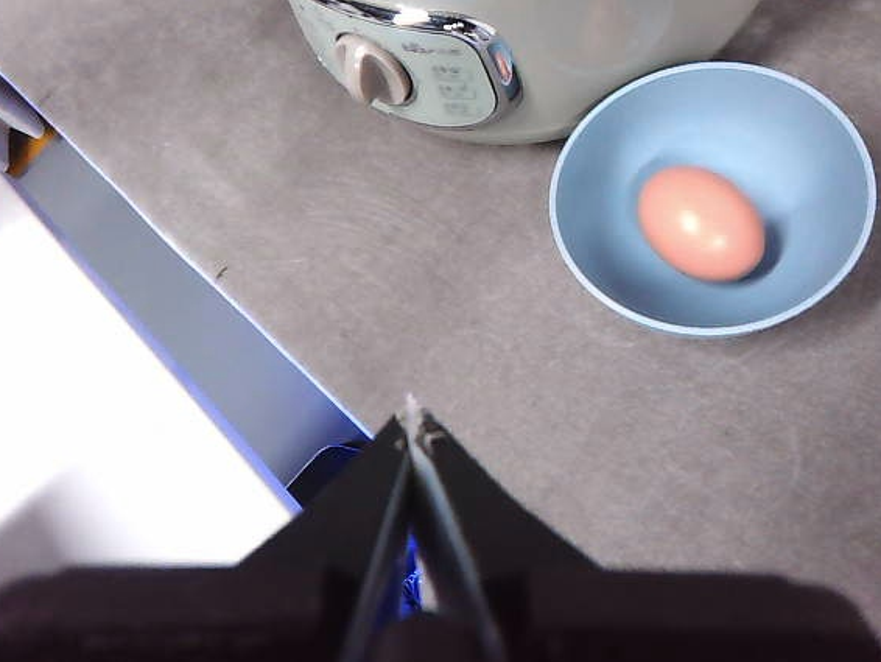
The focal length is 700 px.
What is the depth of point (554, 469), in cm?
31.8
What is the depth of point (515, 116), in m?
0.329
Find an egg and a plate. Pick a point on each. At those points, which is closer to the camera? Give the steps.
Egg: pixel (701, 225), depth ≈ 29.8 cm
Plate: pixel (612, 204), depth ≈ 33.3 cm
Depths: 29.8 < 33.3
Answer: egg
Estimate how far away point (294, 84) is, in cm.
44.1
